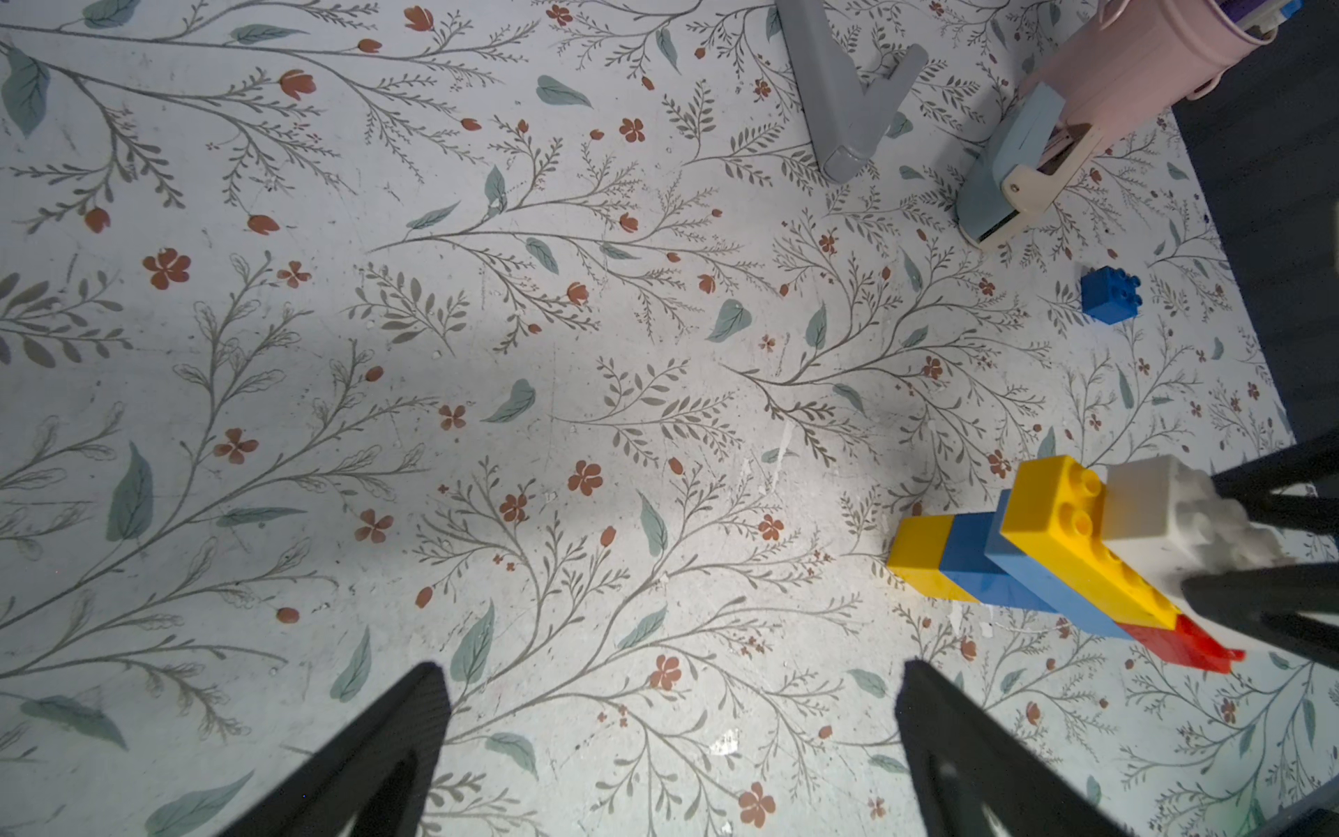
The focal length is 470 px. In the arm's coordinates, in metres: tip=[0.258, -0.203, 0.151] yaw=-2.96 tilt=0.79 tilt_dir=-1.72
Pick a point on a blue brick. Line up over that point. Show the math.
Blue brick: at (964, 562)
Spot straight below the gripper: (577, 612)
Gap right in the image ~ 0.181 m
Gap up in the image ~ 0.020 m
Image right, in the arm's axes = (cos(yaw), sin(yaw)) = (cos(-2.96), sin(-2.96)) = (-0.984, -0.181)
Image up, in the arm's axes = (-sin(yaw), cos(yaw)) = (0.181, -0.984)
Move = gap right * image right + gap up * image up = 0.181 * (-0.984, -0.181) + 0.020 * (0.181, -0.984) = (-0.174, -0.052) m
Target = tip + move = (0.258, -0.203) + (-0.174, -0.052) = (0.084, -0.255) m
Length of the move = sqrt((-0.174)**2 + (-0.052)**2) = 0.182 m
Lined up already (within 0.02 m)? 0.182 >= 0.02, so no
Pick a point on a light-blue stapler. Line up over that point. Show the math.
Light-blue stapler: at (1029, 161)
Spot straight below the gripper: (577, 612)
Gap right in the image ~ 0.307 m
Gap up in the image ~ 0.282 m
Image right, in the arm's axes = (cos(yaw), sin(yaw)) = (cos(-2.96), sin(-2.96)) = (-0.984, -0.181)
Image up, in the arm's axes = (-sin(yaw), cos(yaw)) = (0.181, -0.984)
Move = gap right * image right + gap up * image up = 0.307 * (-0.984, -0.181) + 0.282 * (0.181, -0.984) = (-0.251, -0.333) m
Target = tip + move = (0.258, -0.203) + (-0.251, -0.333) = (0.007, -0.536) m
Length of the move = sqrt((-0.251)**2 + (-0.333)**2) = 0.417 m
Lined up already (within 0.02 m)? 0.417 >= 0.02, so no
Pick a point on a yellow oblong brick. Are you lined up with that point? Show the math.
Yellow oblong brick: at (923, 533)
Spot straight below the gripper: (577, 612)
Gap right in the image ~ 0.186 m
Gap up in the image ~ 0.035 m
Image right, in the arm's axes = (cos(yaw), sin(yaw)) = (cos(-2.96), sin(-2.96)) = (-0.984, -0.181)
Image up, in the arm's axes = (-sin(yaw), cos(yaw)) = (0.181, -0.984)
Move = gap right * image right + gap up * image up = 0.186 * (-0.984, -0.181) + 0.035 * (0.181, -0.984) = (-0.177, -0.068) m
Target = tip + move = (0.258, -0.203) + (-0.177, -0.068) = (0.081, -0.271) m
Length of the move = sqrt((-0.177)**2 + (-0.068)**2) = 0.190 m
Lined up (within 0.02 m)? 0.190 >= 0.02, so no
